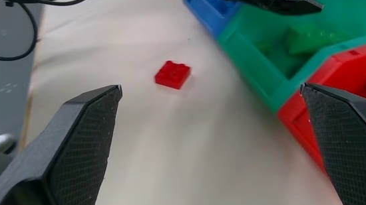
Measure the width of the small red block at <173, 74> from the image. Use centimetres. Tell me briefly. Maybe 3.4 centimetres.
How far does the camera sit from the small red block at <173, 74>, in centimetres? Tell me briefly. Its depth is about 29.5 centimetres.
